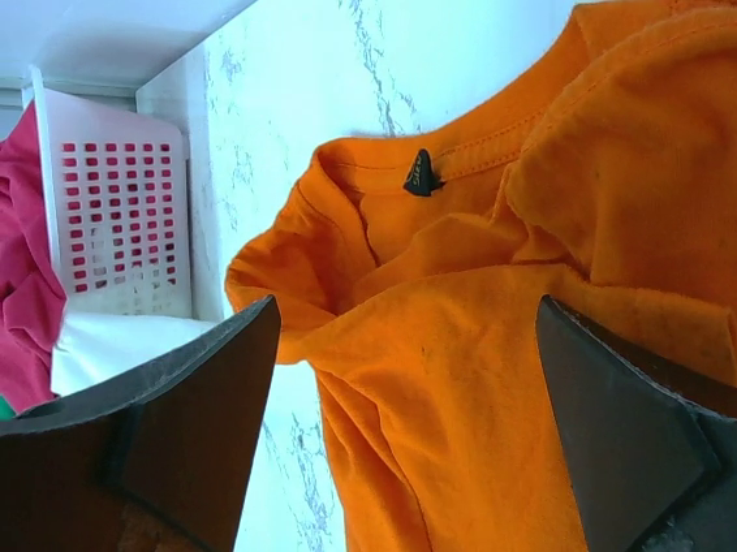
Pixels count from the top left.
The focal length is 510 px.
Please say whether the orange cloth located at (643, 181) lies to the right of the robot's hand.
yes
